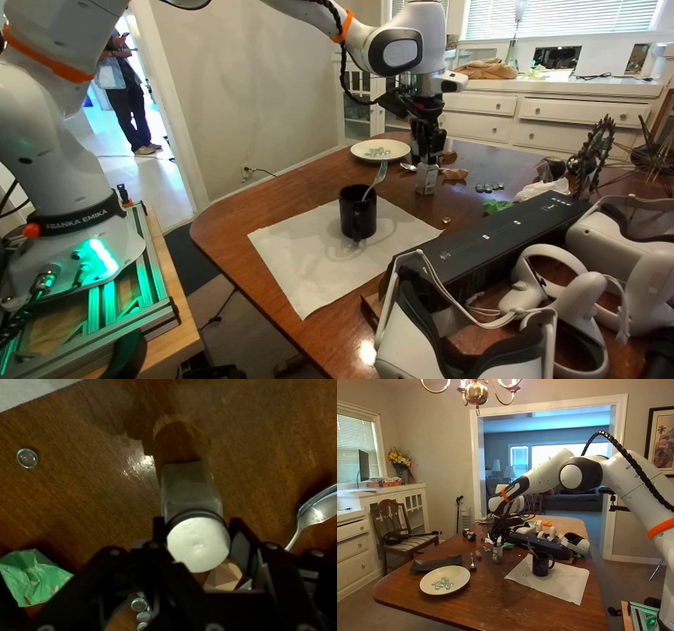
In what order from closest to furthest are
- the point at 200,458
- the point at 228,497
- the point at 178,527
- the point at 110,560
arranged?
the point at 110,560 → the point at 178,527 → the point at 200,458 → the point at 228,497

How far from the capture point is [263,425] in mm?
243

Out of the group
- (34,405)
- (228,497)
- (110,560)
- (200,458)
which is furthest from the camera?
(228,497)

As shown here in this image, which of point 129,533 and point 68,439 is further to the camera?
point 129,533

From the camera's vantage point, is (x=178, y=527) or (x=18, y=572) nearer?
(x=178, y=527)

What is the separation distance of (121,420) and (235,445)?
10.8 cm

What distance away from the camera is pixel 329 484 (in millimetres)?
280

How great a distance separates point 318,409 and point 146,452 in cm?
15.8

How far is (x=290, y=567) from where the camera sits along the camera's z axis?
0.346 feet

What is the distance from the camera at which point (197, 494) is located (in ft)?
0.60

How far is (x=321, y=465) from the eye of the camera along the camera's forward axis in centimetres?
26.8

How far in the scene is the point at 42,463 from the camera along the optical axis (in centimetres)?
23.5

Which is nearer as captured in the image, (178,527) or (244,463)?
(178,527)

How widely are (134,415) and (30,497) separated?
0.13 metres

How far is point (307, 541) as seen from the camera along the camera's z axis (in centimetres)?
31.3

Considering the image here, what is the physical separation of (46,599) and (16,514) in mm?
102

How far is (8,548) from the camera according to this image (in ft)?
0.90

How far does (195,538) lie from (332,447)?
0.624 feet

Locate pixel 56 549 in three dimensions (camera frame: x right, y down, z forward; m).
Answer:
(-0.126, 0.050, 0.282)

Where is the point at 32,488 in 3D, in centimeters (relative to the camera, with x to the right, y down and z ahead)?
(-13.4, -1.7, 24.5)

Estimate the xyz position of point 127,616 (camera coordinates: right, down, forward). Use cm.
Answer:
(-5.5, 14.9, 34.0)

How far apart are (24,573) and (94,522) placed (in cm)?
9.1

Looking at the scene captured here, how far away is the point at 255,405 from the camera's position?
0.23 metres
